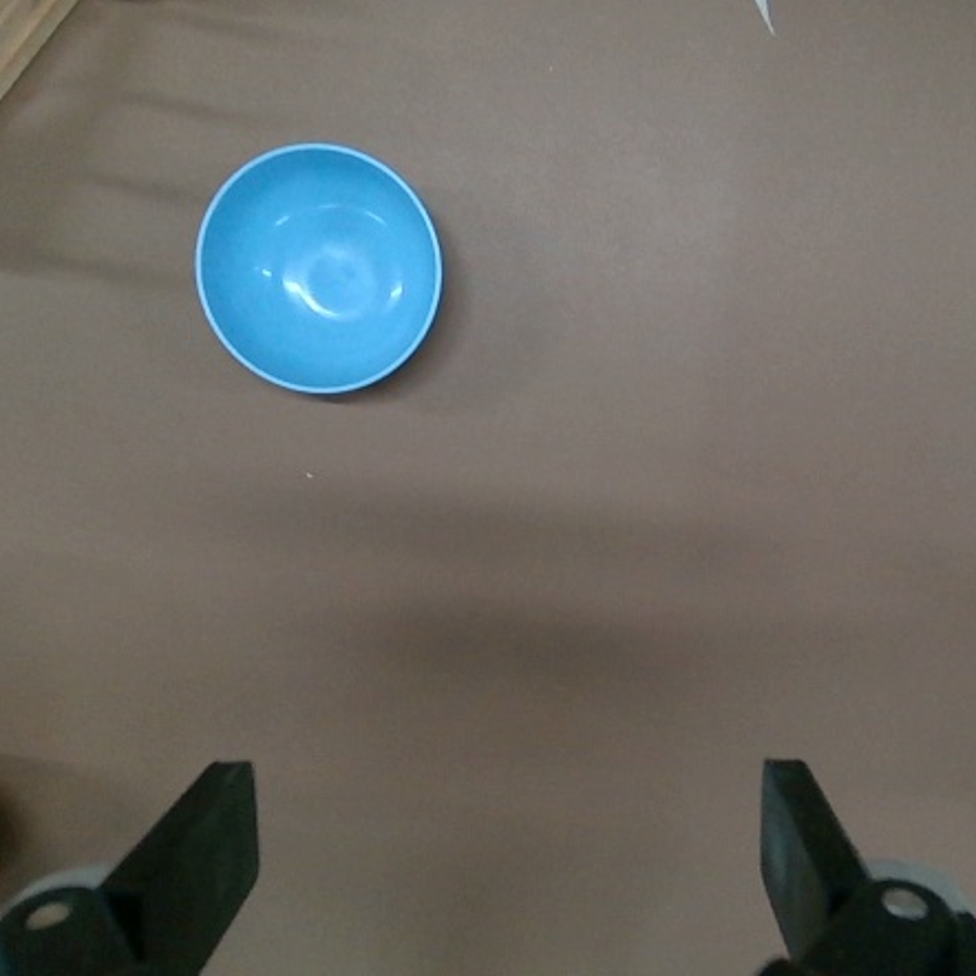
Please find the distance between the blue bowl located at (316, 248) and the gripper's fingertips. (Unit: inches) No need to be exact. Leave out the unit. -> 16
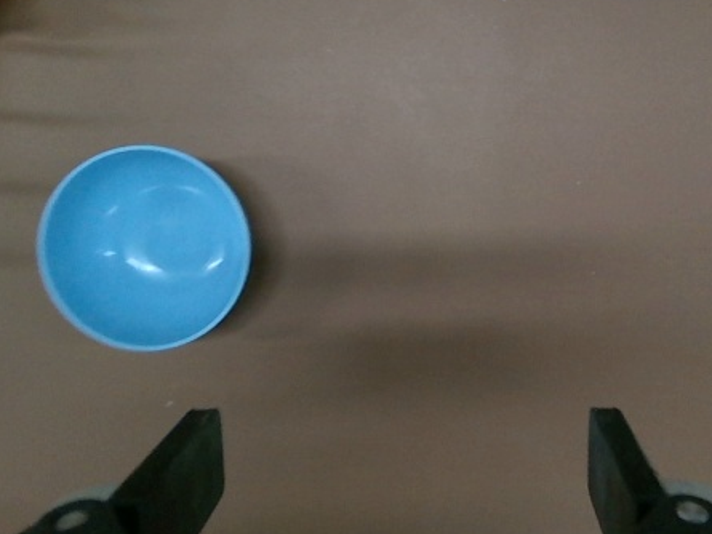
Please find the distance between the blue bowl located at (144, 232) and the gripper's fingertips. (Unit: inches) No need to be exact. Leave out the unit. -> 13
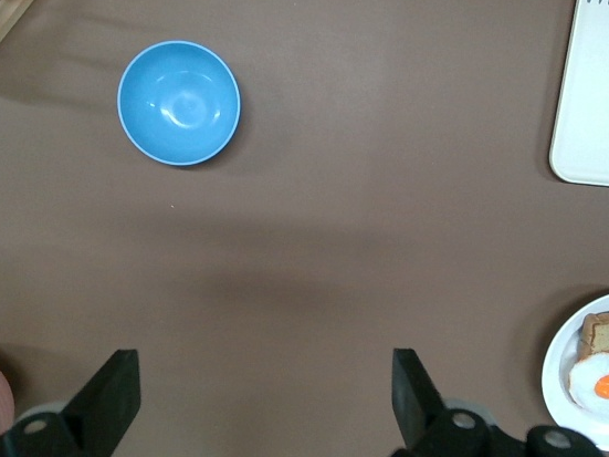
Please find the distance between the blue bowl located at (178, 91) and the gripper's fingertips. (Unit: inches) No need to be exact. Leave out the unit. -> 16
